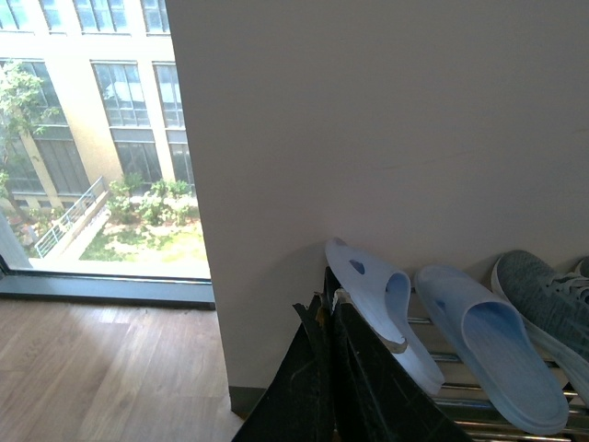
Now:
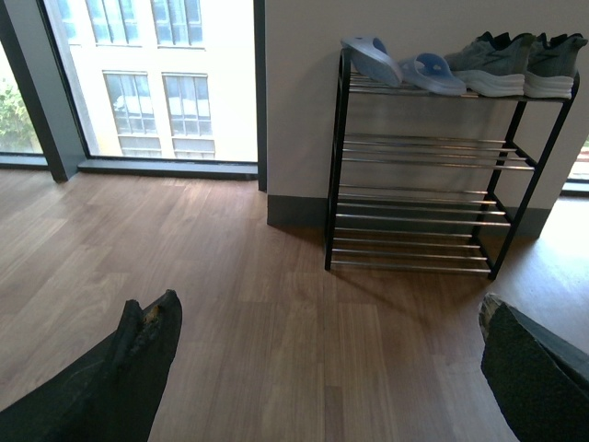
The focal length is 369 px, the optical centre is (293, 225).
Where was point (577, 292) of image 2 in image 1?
hidden
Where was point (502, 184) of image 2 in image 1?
hidden
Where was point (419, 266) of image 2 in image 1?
hidden
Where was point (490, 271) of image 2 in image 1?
hidden
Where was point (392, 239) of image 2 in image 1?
hidden
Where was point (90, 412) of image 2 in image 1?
on the gripper
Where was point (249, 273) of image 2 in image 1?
hidden
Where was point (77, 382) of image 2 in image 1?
on the gripper
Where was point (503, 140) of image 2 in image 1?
hidden
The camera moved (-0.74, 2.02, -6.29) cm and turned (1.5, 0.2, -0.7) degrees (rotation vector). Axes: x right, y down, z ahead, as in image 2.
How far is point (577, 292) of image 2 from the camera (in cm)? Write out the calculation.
Match in image 1: hidden, so can't triangulate
Estimated depth ≈ 92.1 cm
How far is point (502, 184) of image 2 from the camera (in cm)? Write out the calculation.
Match in image 1: hidden, so can't triangulate
Estimated depth ≈ 114.0 cm
